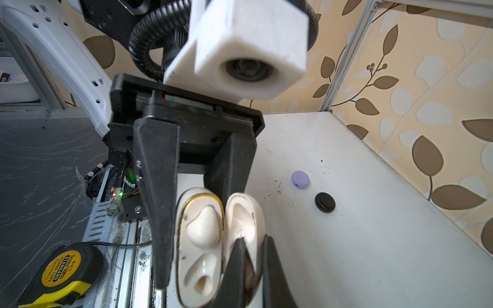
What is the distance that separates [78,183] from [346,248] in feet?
1.910

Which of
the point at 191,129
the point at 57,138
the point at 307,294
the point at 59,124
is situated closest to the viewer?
the point at 191,129

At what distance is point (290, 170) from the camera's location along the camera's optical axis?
0.508 meters

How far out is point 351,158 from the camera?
60.2cm

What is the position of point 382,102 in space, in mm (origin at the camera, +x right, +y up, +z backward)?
(477, 162, -640)

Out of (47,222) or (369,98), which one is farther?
(369,98)

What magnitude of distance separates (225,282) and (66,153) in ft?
1.830

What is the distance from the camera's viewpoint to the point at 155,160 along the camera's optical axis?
95 mm

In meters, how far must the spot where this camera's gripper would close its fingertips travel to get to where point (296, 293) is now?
0.285

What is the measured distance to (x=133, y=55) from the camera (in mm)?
109

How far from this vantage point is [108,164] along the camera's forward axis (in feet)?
1.306

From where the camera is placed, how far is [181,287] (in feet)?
0.283

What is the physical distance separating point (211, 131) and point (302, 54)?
0.249 ft

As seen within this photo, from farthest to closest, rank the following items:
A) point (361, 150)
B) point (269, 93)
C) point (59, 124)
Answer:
point (361, 150), point (59, 124), point (269, 93)

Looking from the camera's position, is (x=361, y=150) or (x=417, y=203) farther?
(x=361, y=150)

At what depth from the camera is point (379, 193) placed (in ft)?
1.647

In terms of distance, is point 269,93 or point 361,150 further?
point 361,150

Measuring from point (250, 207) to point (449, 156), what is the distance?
680mm

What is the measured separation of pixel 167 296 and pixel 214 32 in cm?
34.6

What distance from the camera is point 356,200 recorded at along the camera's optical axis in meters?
0.469

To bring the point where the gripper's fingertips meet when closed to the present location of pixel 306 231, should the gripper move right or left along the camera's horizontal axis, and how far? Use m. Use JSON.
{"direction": "right", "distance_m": 0.120}

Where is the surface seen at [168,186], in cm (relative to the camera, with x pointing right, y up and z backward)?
(-4.6, -1.9, -9.5)

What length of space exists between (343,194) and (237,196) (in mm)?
460

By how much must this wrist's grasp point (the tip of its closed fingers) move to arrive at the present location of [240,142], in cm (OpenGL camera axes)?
(-0.8, 5.5, -3.3)

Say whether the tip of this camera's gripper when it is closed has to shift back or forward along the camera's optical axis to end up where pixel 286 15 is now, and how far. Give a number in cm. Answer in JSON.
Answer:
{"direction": "back", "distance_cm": 4.0}

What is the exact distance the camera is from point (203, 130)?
0.380 ft

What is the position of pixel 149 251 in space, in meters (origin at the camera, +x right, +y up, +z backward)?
(-0.181, -0.168, -0.303)
